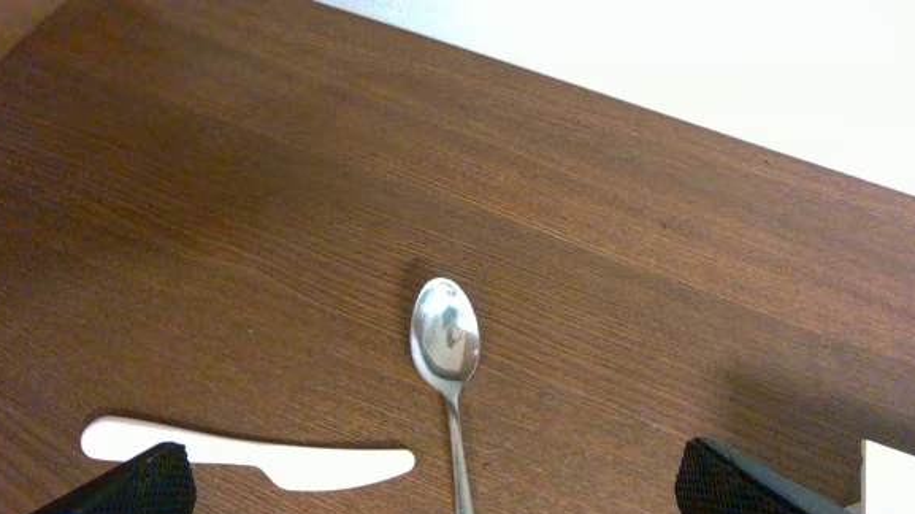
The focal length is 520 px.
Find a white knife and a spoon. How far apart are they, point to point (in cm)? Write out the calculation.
White knife: pixel (305, 468), depth ≈ 27.6 cm
Spoon: pixel (443, 327), depth ≈ 29.6 cm
Difference across the image ≈ 10.5 cm
Depth difference = 29.6 − 27.6 = 2.0 cm
Distance = √(difference across the image² + depth difference²) = √(10.5² + 2.0²) = 10.7 cm
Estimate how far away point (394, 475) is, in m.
0.278
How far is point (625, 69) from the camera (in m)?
0.392
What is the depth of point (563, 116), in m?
0.401
